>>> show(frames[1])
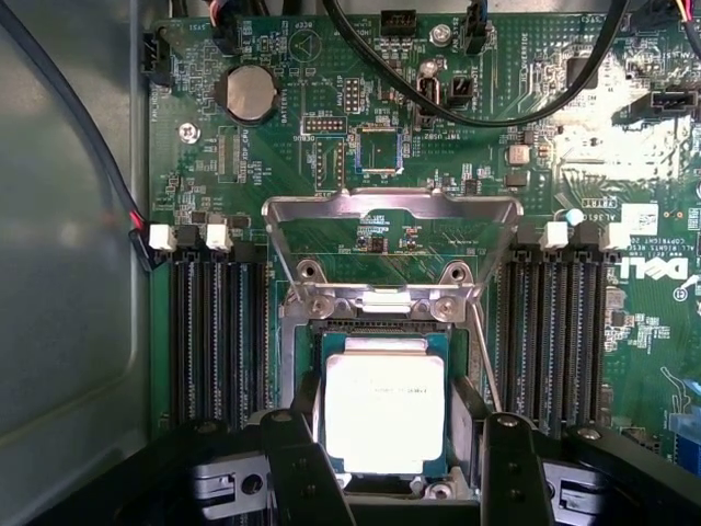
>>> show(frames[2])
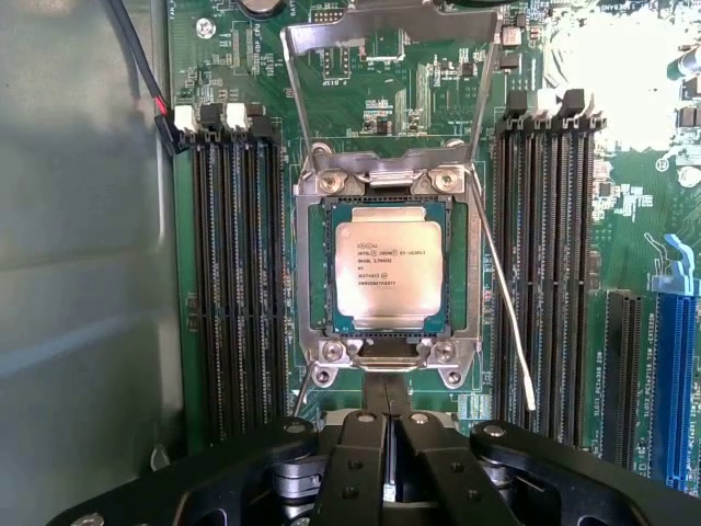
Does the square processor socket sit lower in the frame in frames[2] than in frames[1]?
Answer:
No
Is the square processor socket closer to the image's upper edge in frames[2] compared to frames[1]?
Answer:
Yes
